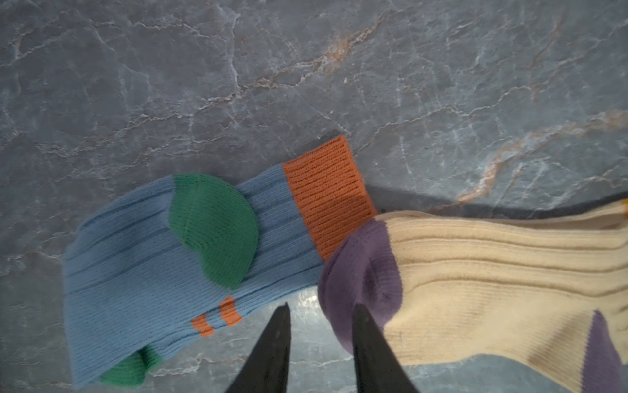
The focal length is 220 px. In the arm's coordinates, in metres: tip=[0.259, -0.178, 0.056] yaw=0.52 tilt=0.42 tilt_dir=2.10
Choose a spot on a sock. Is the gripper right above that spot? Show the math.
Sock: pixel (515, 290)
Spot straight below the gripper: (317, 294)
Offset right in the picture ≈ 0.112 m
Offset up in the picture ≈ -0.002 m
Picture right, in the arm's axes = (cos(yaw), sin(yaw)) = (cos(0.52), sin(0.52)) = (0.868, 0.497)
Picture up, in the arm's axes = (-sin(yaw), cos(yaw)) = (-0.497, 0.868)
Move = offset right × picture right + offset up × picture up = 0.112 × (0.868, 0.497) + (-0.002) × (-0.497, 0.868) = (0.098, 0.054) m
New position = tip + move = (0.259, -0.178) + (0.098, 0.054) = (0.357, -0.124) m
Length of the move = √(0.098² + 0.054²) = 0.112 m
Lined up (within 0.02 m)? 0.112 ≥ 0.02, so no
